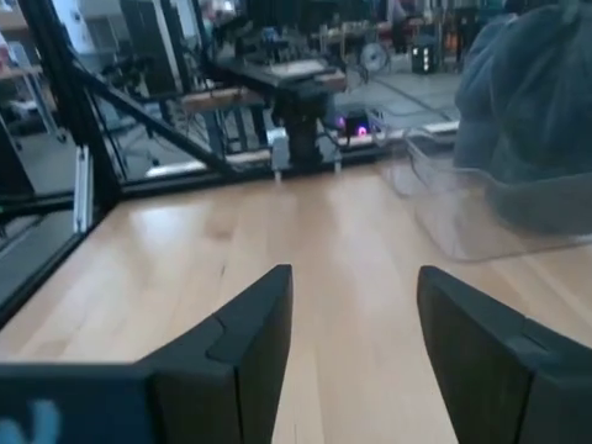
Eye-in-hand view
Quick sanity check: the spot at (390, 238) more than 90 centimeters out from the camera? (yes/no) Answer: No.
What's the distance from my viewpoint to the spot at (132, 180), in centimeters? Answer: 78.4
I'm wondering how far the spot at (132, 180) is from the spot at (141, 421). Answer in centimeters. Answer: 81.0
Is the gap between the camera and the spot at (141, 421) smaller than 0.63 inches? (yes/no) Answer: No.
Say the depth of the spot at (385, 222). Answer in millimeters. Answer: 517
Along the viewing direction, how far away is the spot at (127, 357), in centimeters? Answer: 37.0
